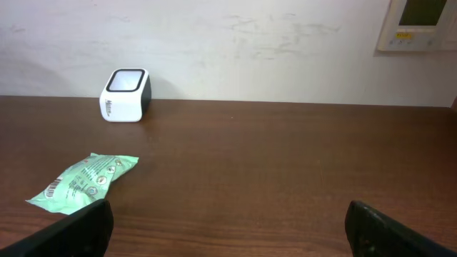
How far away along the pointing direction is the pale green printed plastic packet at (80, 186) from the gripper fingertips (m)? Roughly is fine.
About 0.14 metres.
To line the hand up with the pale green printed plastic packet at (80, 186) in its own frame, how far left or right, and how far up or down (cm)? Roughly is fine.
17 centimetres left; 10 centimetres down.
